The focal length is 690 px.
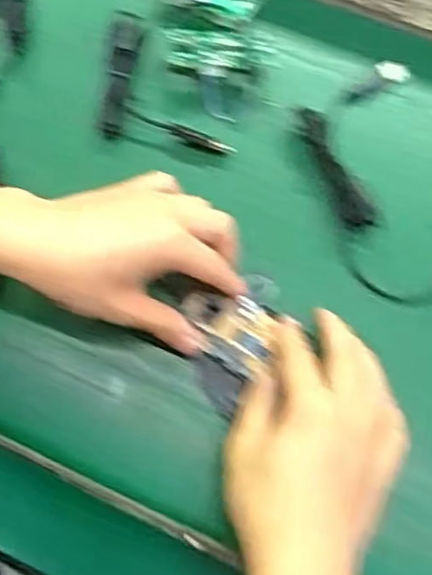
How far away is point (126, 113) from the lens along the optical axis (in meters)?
0.494

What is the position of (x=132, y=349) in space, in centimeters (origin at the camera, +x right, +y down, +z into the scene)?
(-5.6, 4.0, 46.3)

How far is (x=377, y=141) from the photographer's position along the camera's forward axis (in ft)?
1.674

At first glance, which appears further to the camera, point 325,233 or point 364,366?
point 325,233

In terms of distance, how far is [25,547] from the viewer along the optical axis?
422 millimetres

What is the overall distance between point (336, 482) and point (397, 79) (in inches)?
12.22

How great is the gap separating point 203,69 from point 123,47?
67 mm

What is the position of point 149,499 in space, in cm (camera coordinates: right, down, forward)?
(-4.2, 12.9, 44.0)

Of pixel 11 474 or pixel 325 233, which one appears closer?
pixel 11 474

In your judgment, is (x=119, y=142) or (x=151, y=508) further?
(x=119, y=142)

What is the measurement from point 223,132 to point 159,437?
22.3cm

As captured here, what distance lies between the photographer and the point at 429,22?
0.542 m

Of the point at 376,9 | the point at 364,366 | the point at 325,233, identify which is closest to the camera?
the point at 364,366

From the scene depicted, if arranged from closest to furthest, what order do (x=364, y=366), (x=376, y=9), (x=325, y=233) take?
(x=364, y=366)
(x=325, y=233)
(x=376, y=9)

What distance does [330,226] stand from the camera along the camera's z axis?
48.7 centimetres

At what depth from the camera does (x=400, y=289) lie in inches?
19.05

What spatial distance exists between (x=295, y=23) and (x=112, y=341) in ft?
0.941

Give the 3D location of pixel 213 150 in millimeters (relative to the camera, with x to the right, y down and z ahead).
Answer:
(-2, -101, 497)

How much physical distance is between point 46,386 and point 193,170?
18.4 centimetres

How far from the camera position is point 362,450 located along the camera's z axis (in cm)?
38.9

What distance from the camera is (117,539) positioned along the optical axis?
42.7 centimetres

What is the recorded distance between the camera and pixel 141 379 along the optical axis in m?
0.458

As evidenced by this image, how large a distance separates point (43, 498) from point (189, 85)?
0.308 metres
